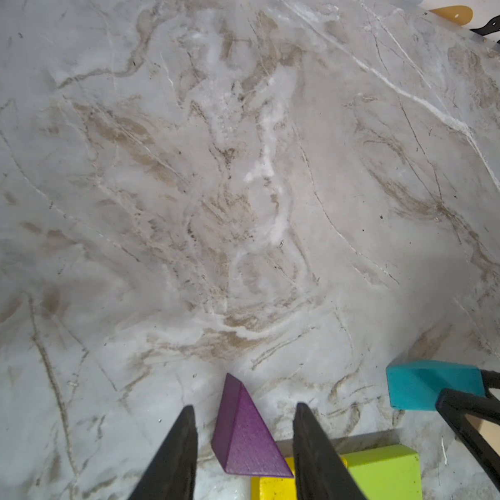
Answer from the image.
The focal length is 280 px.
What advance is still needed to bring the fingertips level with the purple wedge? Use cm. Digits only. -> 2.9
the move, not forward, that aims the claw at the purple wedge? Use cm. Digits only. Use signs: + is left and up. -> (0.0, -5.5)
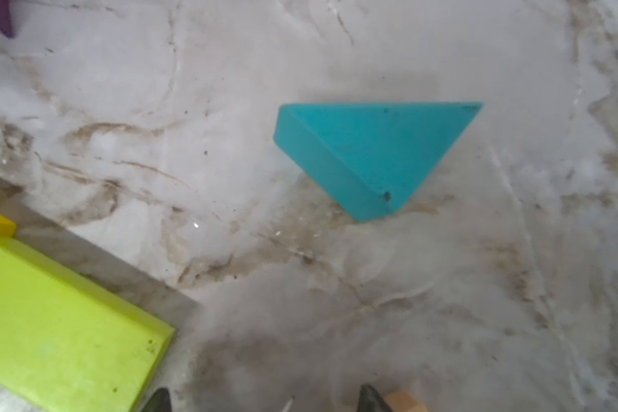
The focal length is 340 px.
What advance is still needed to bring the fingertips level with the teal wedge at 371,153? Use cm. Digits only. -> 2.7
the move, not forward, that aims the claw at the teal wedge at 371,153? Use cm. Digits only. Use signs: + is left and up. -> (-2.8, 6.0)
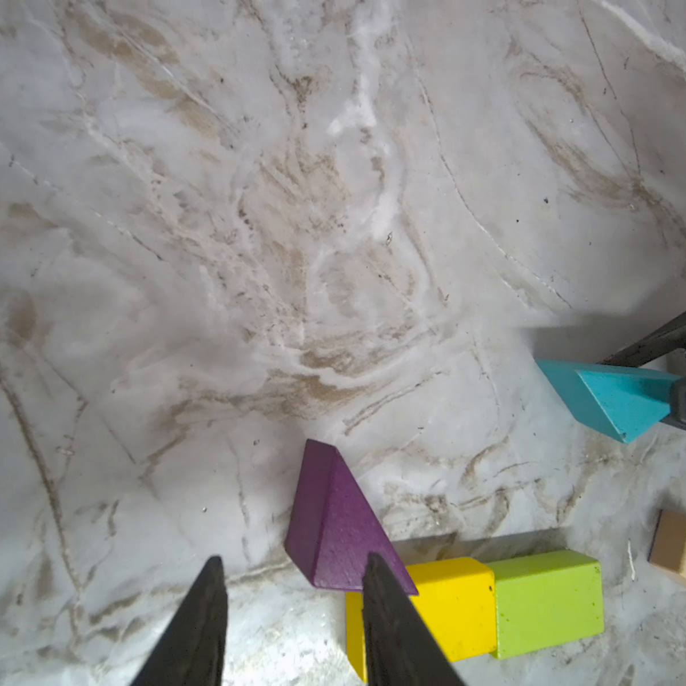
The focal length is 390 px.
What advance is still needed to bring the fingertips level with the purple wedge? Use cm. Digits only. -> 2.6
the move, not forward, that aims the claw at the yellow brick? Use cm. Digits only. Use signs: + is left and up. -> (-6.3, -6.2)
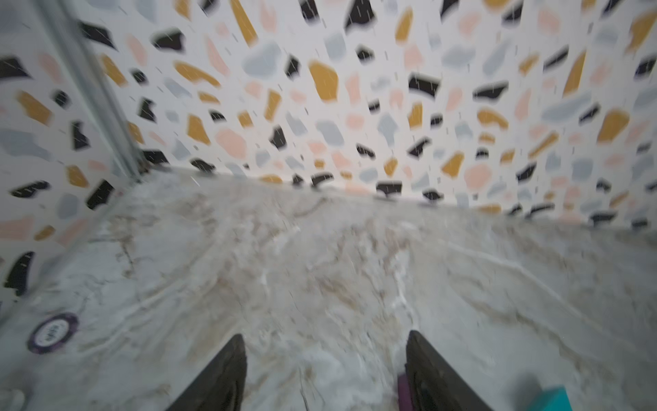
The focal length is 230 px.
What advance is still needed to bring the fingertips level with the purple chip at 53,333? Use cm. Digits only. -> 11.3
